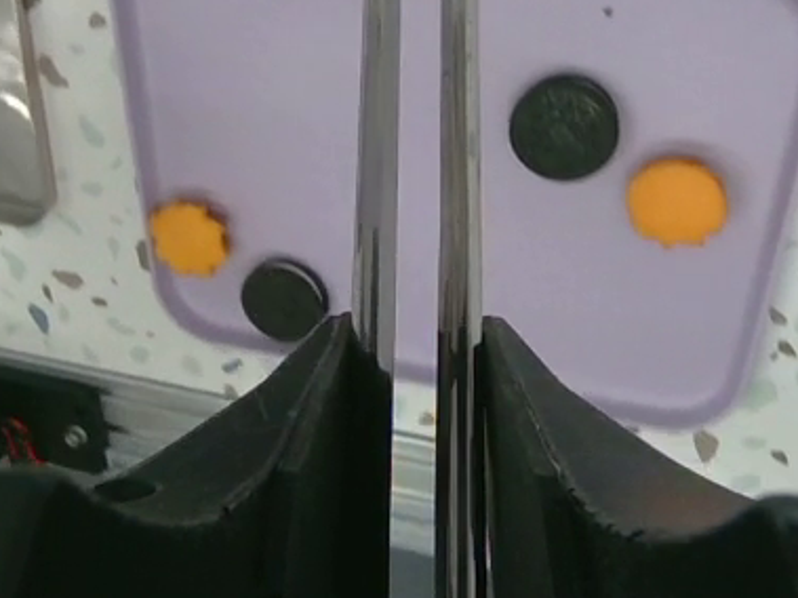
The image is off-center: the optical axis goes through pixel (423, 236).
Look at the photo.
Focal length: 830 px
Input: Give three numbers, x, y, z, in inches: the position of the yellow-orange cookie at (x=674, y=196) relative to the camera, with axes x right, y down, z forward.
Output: (4.1, -0.6, 13.5)
